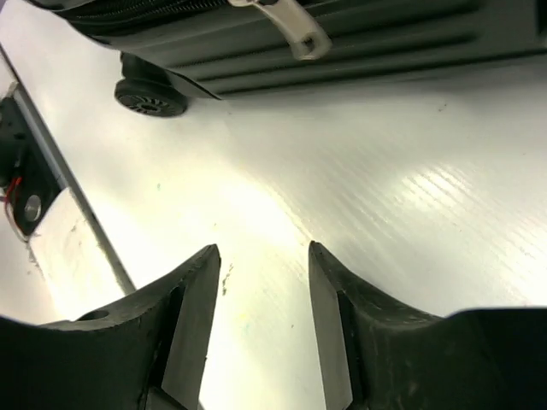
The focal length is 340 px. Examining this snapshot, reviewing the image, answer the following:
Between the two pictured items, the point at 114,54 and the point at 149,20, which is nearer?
the point at 149,20

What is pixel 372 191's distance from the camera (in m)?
0.199

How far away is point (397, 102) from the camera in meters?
0.198

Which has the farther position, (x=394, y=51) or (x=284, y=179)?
(x=284, y=179)

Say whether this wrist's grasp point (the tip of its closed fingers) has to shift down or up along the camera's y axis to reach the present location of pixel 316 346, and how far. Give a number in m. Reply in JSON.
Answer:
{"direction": "down", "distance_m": 0.064}

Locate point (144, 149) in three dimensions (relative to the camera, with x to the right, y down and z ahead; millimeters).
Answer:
(-118, -53, 304)

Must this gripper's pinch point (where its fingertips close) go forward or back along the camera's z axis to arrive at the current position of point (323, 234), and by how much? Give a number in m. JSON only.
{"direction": "forward", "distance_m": 0.061}

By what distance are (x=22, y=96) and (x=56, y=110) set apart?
3.25 inches

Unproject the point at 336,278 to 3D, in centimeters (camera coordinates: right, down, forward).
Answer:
(1.8, 2.1, 10.1)

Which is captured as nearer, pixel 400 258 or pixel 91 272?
pixel 400 258

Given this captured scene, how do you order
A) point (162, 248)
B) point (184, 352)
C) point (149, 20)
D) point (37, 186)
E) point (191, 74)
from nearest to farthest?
1. point (184, 352)
2. point (149, 20)
3. point (191, 74)
4. point (162, 248)
5. point (37, 186)

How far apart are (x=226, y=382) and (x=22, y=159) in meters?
0.350

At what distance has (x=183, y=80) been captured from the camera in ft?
0.775

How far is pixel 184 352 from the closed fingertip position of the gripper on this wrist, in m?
0.064

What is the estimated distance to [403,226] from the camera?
18.8cm

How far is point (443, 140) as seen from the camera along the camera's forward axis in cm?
18.3

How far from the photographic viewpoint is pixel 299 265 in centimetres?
21.6

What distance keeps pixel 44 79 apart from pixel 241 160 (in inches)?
13.04

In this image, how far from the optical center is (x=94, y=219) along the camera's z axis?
32.8 cm

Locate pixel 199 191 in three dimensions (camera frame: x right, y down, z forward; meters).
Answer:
(-0.059, -0.012, 0.265)

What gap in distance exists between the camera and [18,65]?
0.450 metres

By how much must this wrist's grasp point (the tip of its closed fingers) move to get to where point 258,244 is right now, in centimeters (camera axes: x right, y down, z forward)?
(-0.6, 0.6, 8.3)

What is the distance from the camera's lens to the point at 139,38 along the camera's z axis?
160mm

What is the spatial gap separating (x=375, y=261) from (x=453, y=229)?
4.4 cm

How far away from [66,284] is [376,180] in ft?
1.025

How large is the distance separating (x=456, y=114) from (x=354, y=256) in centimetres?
9.6

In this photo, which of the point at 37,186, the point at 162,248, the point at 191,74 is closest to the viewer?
the point at 191,74
